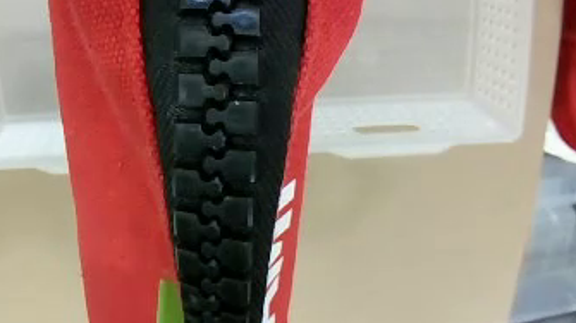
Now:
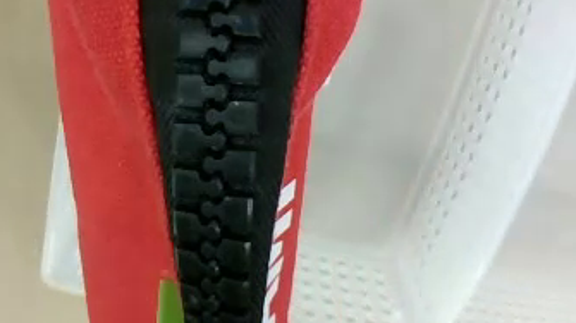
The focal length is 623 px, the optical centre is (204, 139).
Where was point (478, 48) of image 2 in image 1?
out of view
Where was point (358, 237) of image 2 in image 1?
hidden
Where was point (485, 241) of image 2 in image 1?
hidden
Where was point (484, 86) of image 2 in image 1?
out of view
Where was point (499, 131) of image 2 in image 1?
out of view
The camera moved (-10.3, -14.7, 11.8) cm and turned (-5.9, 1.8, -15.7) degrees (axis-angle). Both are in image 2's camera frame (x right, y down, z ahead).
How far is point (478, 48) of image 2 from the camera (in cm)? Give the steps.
Match in image 1: out of view, so can't triangulate
Estimated depth ≈ 31.4 cm
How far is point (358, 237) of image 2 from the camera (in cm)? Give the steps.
Match in image 1: hidden, so can't triangulate
Estimated depth ≈ 37.2 cm
